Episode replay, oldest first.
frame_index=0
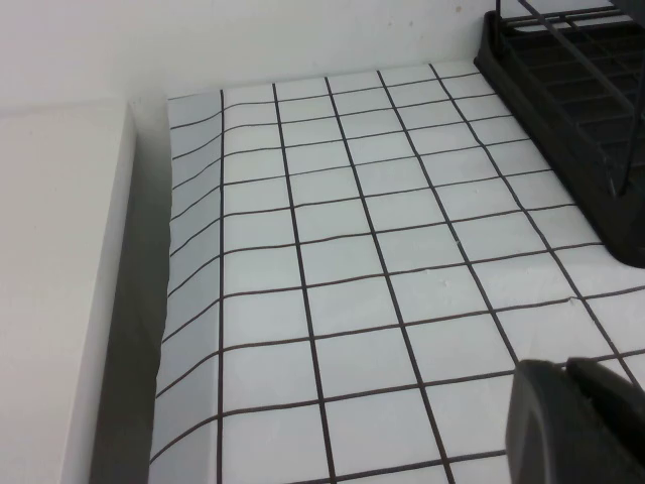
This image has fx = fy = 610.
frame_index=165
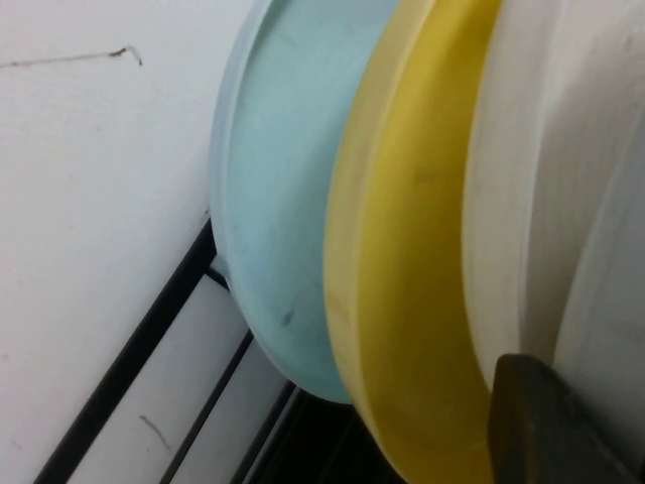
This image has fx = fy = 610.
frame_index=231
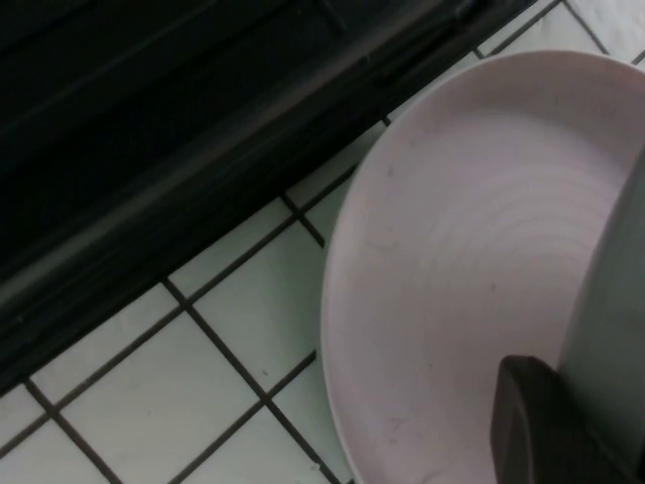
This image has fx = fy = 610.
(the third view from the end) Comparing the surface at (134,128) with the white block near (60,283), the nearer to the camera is the white block near (60,283).
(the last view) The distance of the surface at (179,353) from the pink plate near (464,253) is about 13.7 cm.
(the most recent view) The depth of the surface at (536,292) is 29.6 cm.
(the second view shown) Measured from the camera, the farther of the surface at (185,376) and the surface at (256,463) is the surface at (256,463).
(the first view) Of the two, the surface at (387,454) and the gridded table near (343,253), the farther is the gridded table near (343,253).
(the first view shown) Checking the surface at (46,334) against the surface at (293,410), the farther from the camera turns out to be the surface at (46,334).
